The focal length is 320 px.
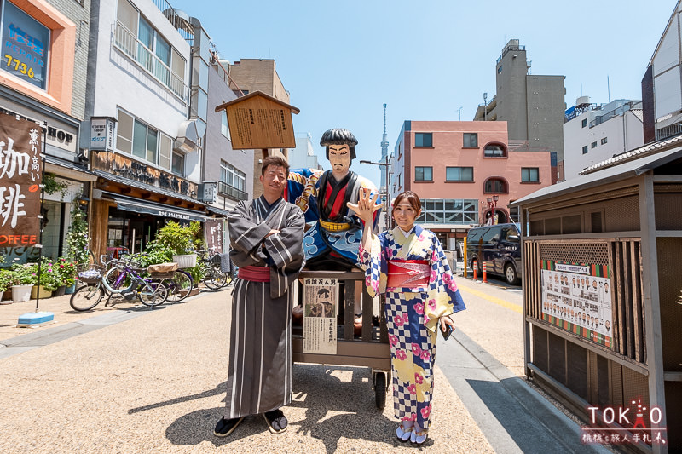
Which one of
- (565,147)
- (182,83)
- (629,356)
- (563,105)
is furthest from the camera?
(563,105)

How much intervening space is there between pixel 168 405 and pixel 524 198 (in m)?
4.06

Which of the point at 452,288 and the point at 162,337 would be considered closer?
the point at 452,288

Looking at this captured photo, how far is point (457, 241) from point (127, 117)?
1047 inches

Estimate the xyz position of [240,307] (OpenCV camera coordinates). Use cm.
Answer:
(-76, 62, 244)

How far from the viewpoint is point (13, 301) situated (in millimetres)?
7297

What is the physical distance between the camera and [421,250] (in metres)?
2.42

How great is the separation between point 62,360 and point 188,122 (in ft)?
40.6

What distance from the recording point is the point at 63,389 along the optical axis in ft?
10.2

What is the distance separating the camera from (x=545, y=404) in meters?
2.83

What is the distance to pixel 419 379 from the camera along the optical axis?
232cm

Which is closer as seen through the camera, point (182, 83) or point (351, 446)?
point (351, 446)

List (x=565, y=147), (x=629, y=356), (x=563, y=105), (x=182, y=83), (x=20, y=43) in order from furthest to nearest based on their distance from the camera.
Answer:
(x=563, y=105) → (x=565, y=147) → (x=182, y=83) → (x=20, y=43) → (x=629, y=356)

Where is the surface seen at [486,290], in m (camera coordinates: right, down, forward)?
(4.85, 2.13, 10.67)

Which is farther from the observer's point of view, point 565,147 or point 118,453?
point 565,147

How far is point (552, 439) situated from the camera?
2352 millimetres

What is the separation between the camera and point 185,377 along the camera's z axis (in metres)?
3.46

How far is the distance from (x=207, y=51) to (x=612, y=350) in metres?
18.8

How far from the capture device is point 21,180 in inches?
209

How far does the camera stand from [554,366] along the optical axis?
308 cm

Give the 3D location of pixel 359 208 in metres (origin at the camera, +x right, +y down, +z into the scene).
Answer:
(0.14, -0.14, 2.43)

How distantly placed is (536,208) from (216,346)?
14.7ft

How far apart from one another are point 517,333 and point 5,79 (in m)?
11.6
